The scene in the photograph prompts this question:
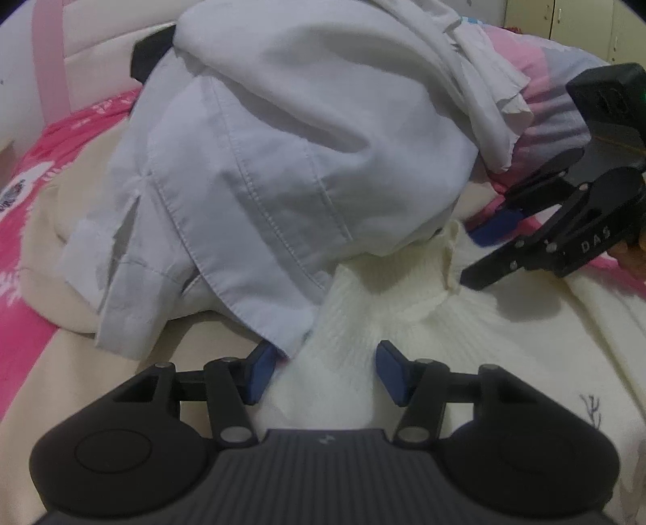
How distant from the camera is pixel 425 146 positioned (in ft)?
0.482

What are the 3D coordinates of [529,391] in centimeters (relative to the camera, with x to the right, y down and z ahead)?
(6.0, 3.5, 6.8)

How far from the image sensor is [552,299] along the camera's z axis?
0.569 ft

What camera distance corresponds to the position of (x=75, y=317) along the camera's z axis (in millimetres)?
147

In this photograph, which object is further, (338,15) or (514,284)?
(514,284)

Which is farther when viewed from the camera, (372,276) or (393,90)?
(372,276)

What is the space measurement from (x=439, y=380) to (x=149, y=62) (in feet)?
0.884

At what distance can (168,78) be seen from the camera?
13.8 centimetres

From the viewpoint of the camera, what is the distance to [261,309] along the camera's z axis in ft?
0.464

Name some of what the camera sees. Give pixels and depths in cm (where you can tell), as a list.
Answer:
- beige garment (49, 265)
- pink quilt (553, 101): 20.1 cm
- headboard (80, 52)
- white shirt (282, 160): 12.0 cm
- cream knit sweater (408, 319): 16.6 cm

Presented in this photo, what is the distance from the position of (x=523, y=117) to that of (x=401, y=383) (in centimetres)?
27.2

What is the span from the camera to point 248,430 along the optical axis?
0.061 metres

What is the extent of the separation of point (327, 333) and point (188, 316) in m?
0.083

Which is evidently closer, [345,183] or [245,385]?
[245,385]

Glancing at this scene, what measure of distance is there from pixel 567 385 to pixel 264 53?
0.797 ft

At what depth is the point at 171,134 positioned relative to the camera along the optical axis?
122 millimetres

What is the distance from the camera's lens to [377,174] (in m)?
0.127

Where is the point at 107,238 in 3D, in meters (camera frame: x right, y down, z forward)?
(-0.126, -0.019, 0.142)
